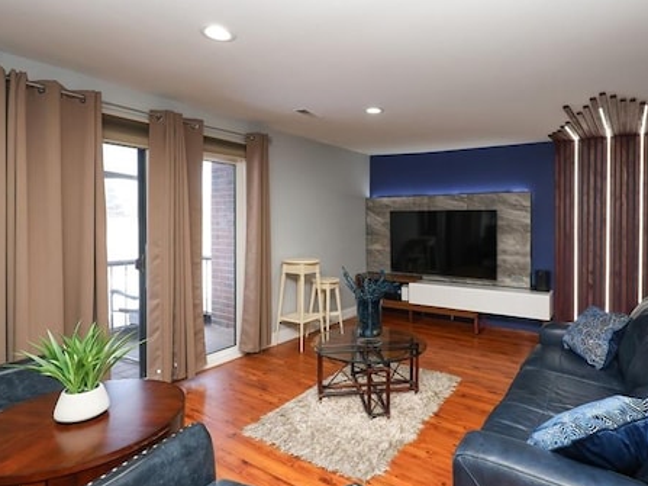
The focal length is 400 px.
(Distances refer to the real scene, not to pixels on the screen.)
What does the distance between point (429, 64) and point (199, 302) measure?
2.63 metres

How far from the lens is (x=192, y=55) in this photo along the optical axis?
2.45 metres

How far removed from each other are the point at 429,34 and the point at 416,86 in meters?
0.80

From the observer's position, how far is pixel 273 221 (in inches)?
174

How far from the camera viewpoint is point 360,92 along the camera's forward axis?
297 cm

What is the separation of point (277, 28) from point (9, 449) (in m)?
2.00

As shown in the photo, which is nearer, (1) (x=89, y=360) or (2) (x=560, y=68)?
(1) (x=89, y=360)

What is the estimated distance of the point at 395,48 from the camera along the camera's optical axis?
86.6 inches

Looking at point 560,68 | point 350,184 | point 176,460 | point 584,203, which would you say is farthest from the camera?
point 350,184

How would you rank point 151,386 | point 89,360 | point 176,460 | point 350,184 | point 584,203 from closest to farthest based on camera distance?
point 176,460, point 89,360, point 151,386, point 584,203, point 350,184

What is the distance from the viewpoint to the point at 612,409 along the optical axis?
4.12 ft

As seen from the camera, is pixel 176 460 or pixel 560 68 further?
pixel 560 68

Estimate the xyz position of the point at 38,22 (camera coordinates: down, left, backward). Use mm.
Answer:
(-1097, 1402, -2143)

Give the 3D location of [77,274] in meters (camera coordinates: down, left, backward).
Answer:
(0.21, 1.63, -2.89)

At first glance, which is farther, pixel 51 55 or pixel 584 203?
pixel 584 203

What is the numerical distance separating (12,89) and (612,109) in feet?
14.0

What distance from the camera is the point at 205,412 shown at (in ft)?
9.65

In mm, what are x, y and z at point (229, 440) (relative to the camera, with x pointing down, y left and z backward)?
(1192, 555, -2540)

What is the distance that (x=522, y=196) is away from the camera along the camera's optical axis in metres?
4.61

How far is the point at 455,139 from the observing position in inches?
180

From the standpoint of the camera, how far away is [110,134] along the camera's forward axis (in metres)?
3.07

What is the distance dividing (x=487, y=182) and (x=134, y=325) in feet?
13.7

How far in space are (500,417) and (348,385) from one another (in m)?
1.52
